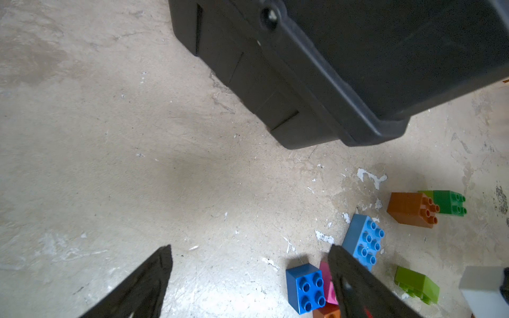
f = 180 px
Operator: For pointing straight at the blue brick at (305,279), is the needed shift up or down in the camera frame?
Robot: down
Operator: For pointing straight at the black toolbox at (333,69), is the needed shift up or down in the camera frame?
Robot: up
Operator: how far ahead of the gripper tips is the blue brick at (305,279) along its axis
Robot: 4.3 centimetres
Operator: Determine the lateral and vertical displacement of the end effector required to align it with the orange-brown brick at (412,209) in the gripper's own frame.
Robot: 20.9 centimetres to the right, then 7.6 centimetres down
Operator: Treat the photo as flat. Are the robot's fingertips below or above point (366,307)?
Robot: above
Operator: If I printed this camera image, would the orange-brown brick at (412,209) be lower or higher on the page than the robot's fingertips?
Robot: higher
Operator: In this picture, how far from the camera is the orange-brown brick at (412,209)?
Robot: 23.3 centimetres
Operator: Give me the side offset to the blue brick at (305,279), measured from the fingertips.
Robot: 5.2 centimetres to the right
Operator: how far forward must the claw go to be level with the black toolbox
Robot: 4.7 centimetres
